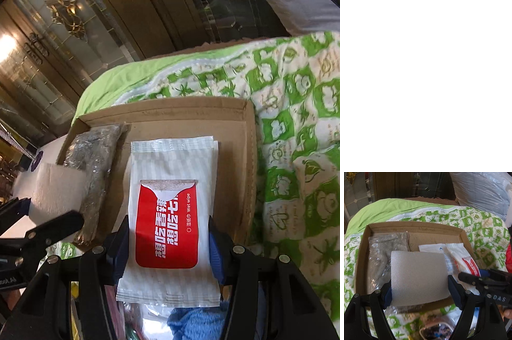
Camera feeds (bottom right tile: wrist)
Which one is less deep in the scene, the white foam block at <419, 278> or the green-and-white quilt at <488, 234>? The white foam block
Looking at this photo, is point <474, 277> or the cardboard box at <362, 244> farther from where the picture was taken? The cardboard box at <362, 244>
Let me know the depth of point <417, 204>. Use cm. 24.2cm
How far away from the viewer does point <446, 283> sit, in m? 0.106m
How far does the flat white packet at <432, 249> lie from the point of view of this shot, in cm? 20.5cm
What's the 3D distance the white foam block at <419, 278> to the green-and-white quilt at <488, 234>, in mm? 279mm
